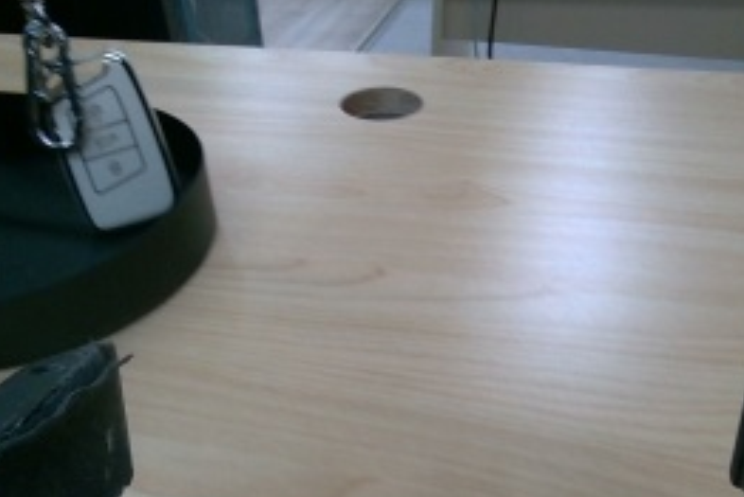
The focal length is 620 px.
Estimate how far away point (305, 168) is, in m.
0.311
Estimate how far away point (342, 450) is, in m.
0.183
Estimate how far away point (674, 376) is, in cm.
20.2
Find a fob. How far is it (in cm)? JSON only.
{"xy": [117, 163], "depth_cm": 24.7}
